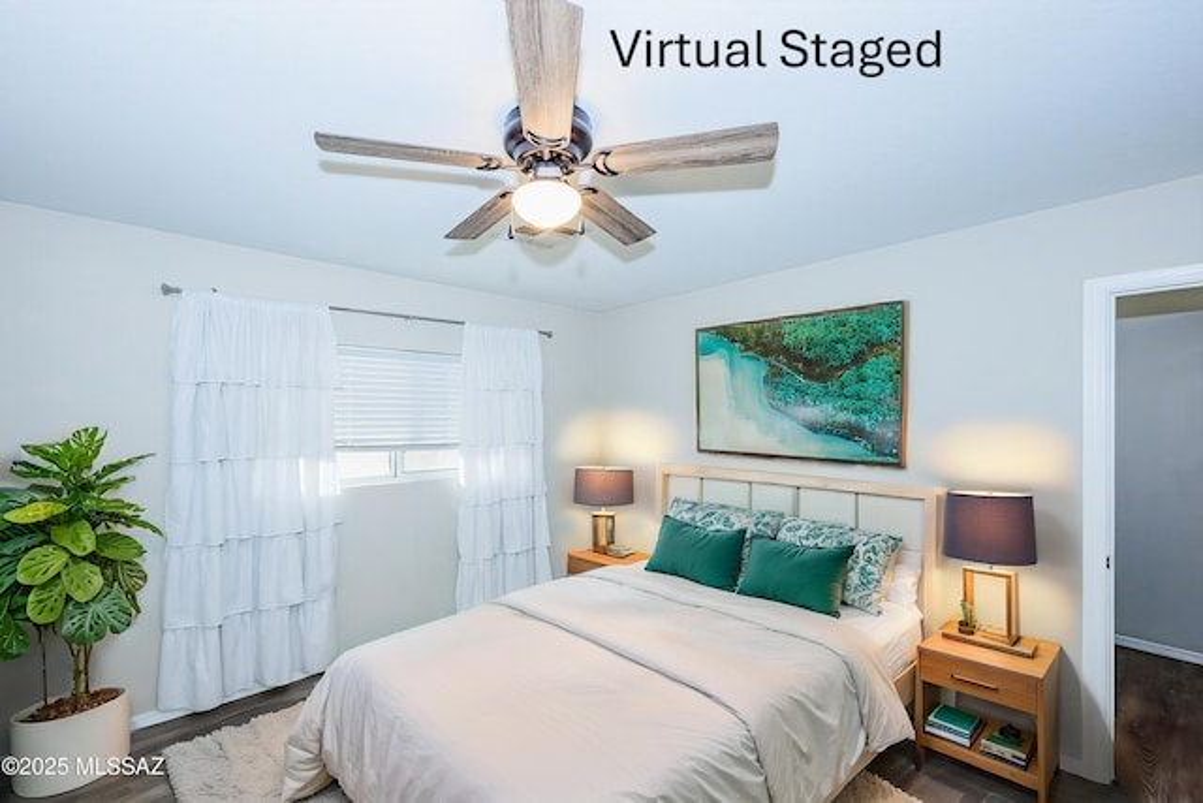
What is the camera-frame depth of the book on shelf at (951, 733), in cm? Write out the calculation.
Edges: (923, 731), (979, 730)
Actual span across the line of sight ≈ 25.4 cm
Span in pixels = √((979 - 923)² + (731 - 730)²) = 56 px
Focal length ≈ 540 px
Depth = focal length × actual span / span in pixels = 540 × 25.4 / 56 = 244.9 cm
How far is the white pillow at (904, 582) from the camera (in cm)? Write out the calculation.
Edges: (902, 564), (902, 604)
Actual span across the line of sight ≈ 20.7 cm
Span in pixels = 604 - 564 = 40 px
Depth = focal length × actual span / span in pixels = 540 × 20.7 / 40 = 279.4 cm
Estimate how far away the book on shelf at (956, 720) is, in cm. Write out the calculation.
Edges: (931, 712), (977, 728)
Actual span across the line of sight ≈ 22.5 cm
Span in pixels = √((977 - 931)² + (728 - 712)²) = 49 px
Depth = focal length × actual span / span in pixels = 540 × 22.5 / 49 = 248.0 cm
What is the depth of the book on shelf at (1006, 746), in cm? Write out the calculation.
Edges: (979, 737), (1031, 757)
Actual span across the line of sight ≈ 23.8 cm
Span in pixels = √((1031 - 979)² + (757 - 737)²) = 56 px
Depth = focal length × actual span / span in pixels = 540 × 23.8 / 56 = 229.5 cm
